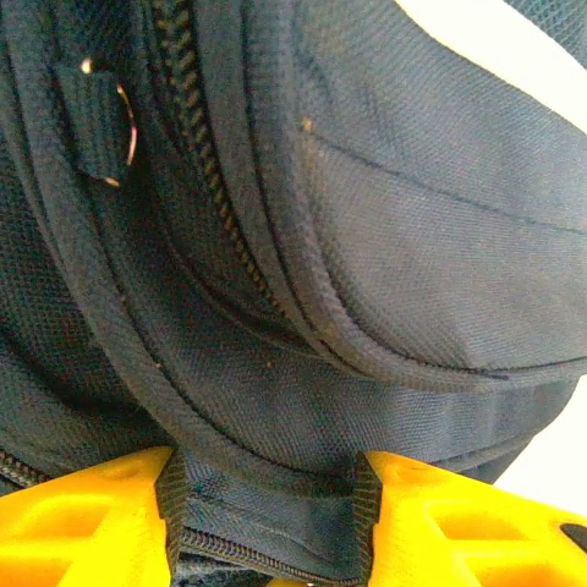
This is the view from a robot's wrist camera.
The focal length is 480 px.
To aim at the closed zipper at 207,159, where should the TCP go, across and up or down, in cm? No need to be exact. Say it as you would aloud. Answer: Left by one centimetre; up by six centimetres
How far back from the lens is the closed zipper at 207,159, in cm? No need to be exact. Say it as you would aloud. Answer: Six centimetres
